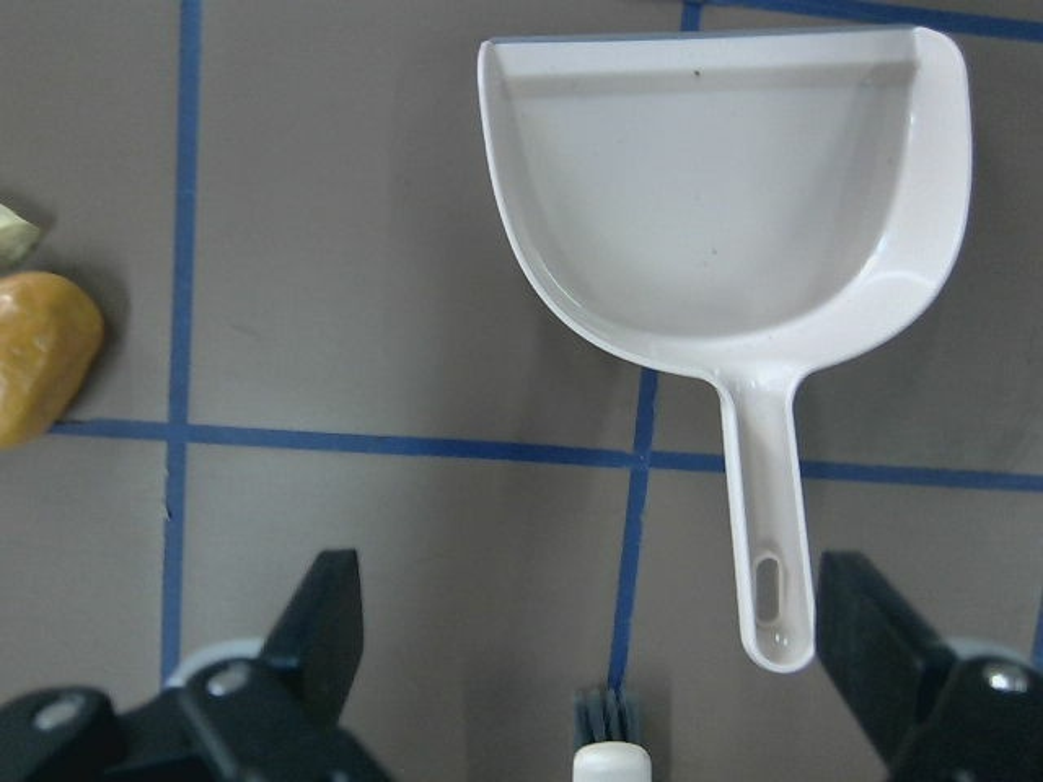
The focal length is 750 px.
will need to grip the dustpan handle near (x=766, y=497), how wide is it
3.2 centimetres
